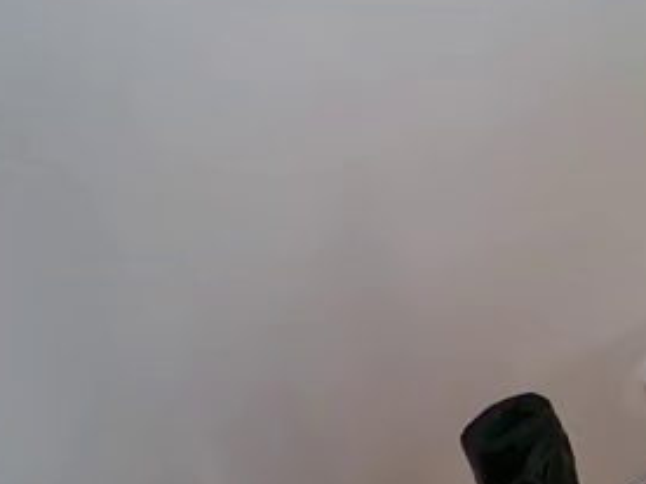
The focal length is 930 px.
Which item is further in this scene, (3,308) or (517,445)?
(3,308)

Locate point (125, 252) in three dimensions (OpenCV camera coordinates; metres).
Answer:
(-0.096, 0.006, 0.489)

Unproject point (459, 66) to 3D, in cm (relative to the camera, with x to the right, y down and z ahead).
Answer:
(7.9, -10.0, 53.8)

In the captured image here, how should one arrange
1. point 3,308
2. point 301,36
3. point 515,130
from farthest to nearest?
1. point 515,130
2. point 301,36
3. point 3,308

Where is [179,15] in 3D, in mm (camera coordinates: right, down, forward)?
(-68, -110, 488)

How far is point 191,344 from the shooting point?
50.3cm

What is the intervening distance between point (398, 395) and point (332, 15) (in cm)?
21.6

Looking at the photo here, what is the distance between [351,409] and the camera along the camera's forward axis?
21.09 inches

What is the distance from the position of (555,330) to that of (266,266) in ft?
0.627

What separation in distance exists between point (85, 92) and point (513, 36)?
23.8 cm

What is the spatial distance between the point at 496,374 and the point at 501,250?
78 millimetres

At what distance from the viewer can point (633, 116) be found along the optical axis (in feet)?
1.891

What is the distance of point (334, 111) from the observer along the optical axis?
51.7 centimetres

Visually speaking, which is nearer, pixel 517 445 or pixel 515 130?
pixel 517 445

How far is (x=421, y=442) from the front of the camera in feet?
1.811

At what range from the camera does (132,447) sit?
497 mm

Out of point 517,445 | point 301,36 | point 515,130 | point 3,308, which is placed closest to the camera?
point 517,445

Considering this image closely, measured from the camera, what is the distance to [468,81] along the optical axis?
0.540 m

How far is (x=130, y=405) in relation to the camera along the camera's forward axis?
495 mm

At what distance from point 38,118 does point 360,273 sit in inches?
7.05

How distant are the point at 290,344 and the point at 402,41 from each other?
0.179 meters

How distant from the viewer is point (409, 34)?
52.6 centimetres

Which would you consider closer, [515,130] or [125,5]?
[125,5]
